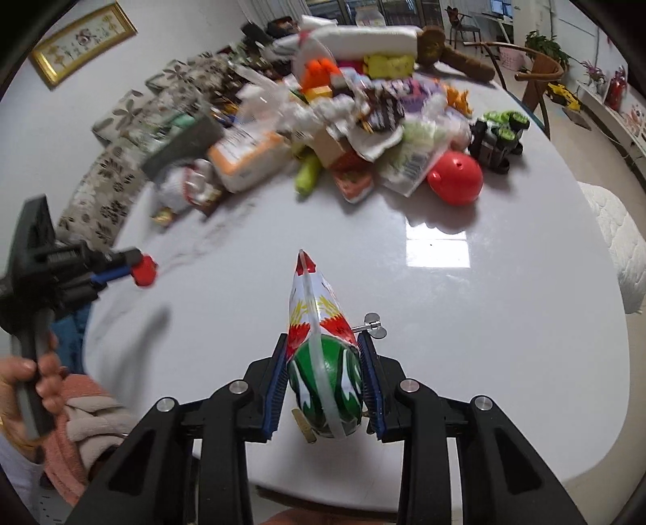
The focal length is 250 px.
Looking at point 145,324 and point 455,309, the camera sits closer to point 455,309.
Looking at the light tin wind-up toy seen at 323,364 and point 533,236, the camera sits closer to the light tin wind-up toy seen at 323,364.
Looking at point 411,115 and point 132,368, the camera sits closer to point 411,115.
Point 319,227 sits 9.1 inches from the camera.
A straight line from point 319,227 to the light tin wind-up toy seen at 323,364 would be 6.6 inches long.
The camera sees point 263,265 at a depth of 9.1 inches.
